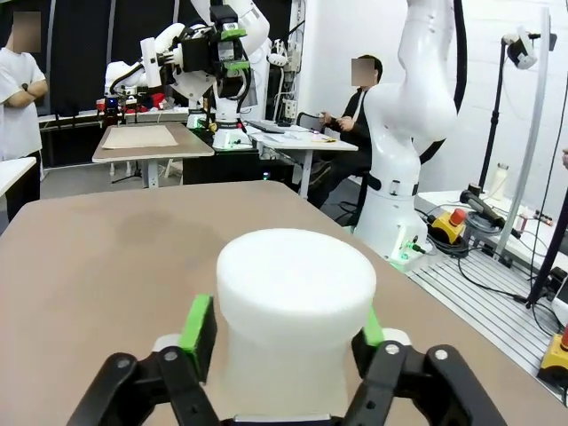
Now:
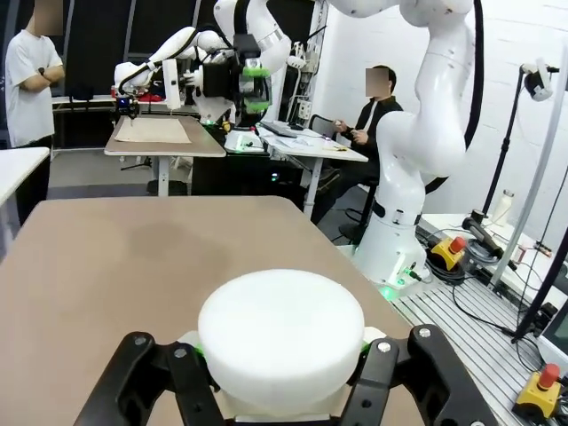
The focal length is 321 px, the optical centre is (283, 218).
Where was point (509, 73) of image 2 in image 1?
[492, 51]
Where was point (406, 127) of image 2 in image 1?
[394, 96]
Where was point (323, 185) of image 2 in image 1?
[315, 178]
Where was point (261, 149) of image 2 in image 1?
[250, 146]
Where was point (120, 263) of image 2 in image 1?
[108, 251]
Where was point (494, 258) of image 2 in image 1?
[496, 228]
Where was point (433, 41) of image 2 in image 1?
[411, 8]
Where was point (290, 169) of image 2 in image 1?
[281, 167]
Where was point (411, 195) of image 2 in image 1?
[406, 166]
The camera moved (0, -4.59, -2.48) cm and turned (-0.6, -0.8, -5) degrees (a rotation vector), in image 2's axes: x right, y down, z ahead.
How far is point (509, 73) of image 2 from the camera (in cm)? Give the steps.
In image 1: (492, 51)
Lens distortion: too large to triangulate
Depth by eye ≈ 186.6 cm
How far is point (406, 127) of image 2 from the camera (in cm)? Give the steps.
In image 1: (394, 96)
Lens distortion: too large to triangulate
Depth by eye ≈ 61.2 cm
